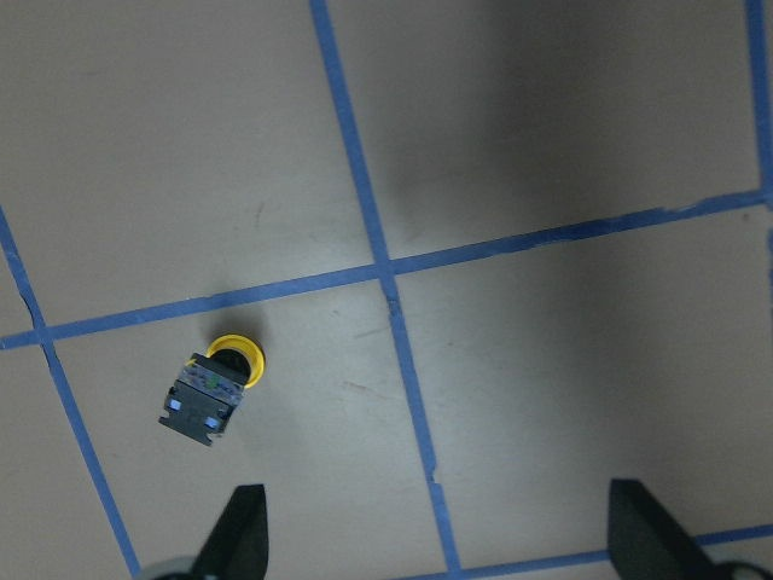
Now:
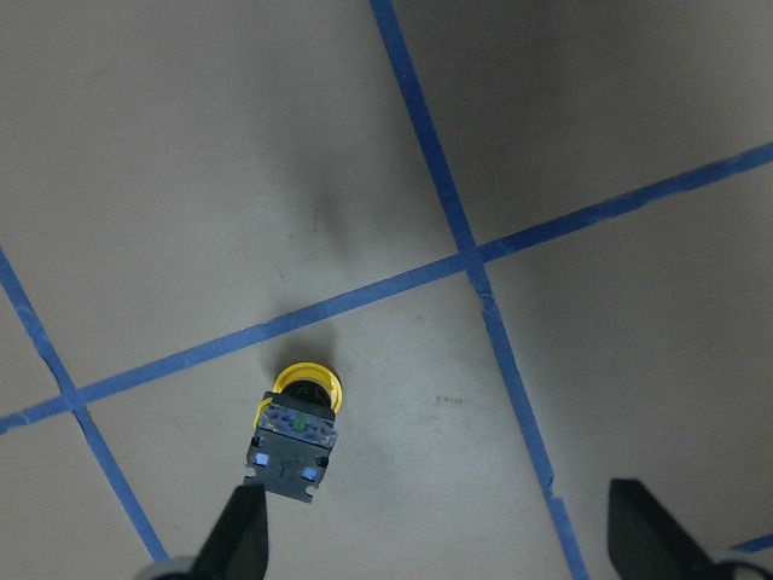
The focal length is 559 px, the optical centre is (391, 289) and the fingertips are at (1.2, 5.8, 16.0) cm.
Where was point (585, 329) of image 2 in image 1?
[475, 344]
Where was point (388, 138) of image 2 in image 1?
[325, 160]
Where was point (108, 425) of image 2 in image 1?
[68, 361]
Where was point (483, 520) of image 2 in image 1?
[372, 493]
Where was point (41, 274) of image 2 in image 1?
[29, 228]
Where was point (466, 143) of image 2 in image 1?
[390, 174]
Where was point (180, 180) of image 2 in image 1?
[150, 169]
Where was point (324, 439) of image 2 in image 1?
[228, 398]
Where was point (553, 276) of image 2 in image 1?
[452, 295]
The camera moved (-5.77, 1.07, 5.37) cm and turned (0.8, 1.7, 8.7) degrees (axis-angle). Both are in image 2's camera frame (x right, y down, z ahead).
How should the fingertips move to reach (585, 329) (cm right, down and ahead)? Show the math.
Match in image 1: (475, 344)
Lens distortion: small
Without the rotation = (475, 344) rotated by (-0.8, -1.7, -8.7) degrees = (466, 340)
Disparity in x = 466 − 585 = -119 px
Pixels from centre = 466 − 391 = 75 px
Depth = (focal length × move right − pixels from centre × move ahead) / disparity = (559 × (-5.77) − 75 × 5.37) / (-119) = (-3225.43 − 402.75) / (-119) = -3628.18 / (-119) = 30.5 cm
Right of the camera = (x − centre x) × depth / focal length = (585 − 391) × 30.5 / 559 = 10.6 cm
Down from the camera = (y − centre y) × depth / focal length = (329 − 289) × 30.5 / 559 = 2.2 cm
Offset = (right, down, depth) − fingertips = (10.6, 2.2, 30.5) − (1.2, 5.8, 16.0) = (9.4, -3.6, 14.5) cm
Would the fingertips close on that exact spot? no
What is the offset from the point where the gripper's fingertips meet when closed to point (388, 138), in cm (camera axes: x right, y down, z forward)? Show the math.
Match in image 1: (325, 160)
Lens distortion: small
Without the rotation = (325, 160) rotated by (-0.8, -1.7, -8.7) degrees = (290, 180)
Disparity in x = 290 − 388 = -98 px
Pixels from centre = 290 − 391 = -101 px
Depth = (focal length × move right − pixels from centre × move ahead) / disparity = (559 × (-5.77) − (-101) × 5.37) / (-98) = (-3225.43 − (-542.37)) / (-98) = -2683.06 / (-98) = 27.4 cm
Right of the camera = (x − centre x) × depth / focal length = (388 − 391) × 27.4 / 559 = -0.1 cm
Down from the camera = (y − centre y) × depth / focal length = (138 − 289) × 27.4 / 559 = -7.4 cm
Offset = (right, down, depth) − fingertips = (-0.1, -7.4, 27.4) − (1.2, 5.8, 16.0) = (-1.3, -13.2, 11.4) cm
Would the fingertips close on that exact spot? no
